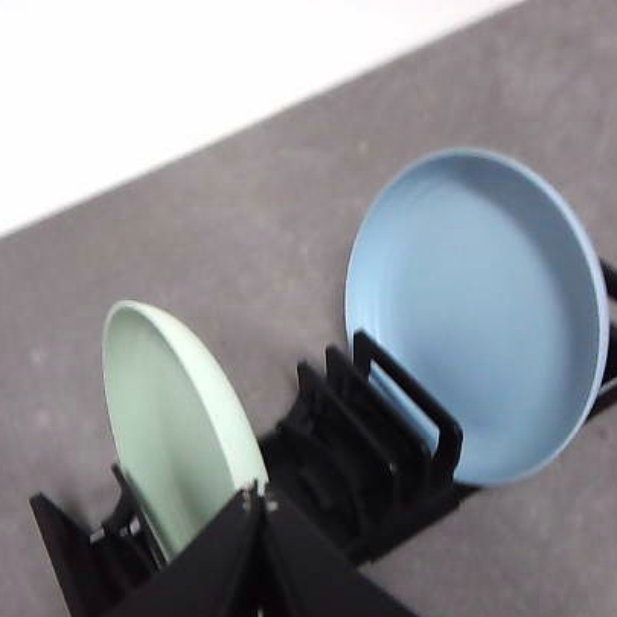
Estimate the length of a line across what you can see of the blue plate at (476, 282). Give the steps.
Physical size ≈ 19.4 cm
Edge pixels: (389, 184), (578, 427)
Size in pixels = sqrt((578 - 389)^2 + (427 - 184)^2) = 308 px
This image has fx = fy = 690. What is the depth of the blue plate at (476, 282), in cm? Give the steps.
Distance from the camera = focal length * physical size / size in pixels = 690 * 19.4 / 308 = 43.5 cm
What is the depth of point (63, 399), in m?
0.58
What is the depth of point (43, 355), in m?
0.62
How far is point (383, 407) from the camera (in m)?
0.43
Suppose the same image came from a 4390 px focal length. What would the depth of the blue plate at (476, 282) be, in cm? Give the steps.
Distance from the camera = focal length * physical size / size in pixels = 4390 * 19.4 / 308 = 276.5 cm
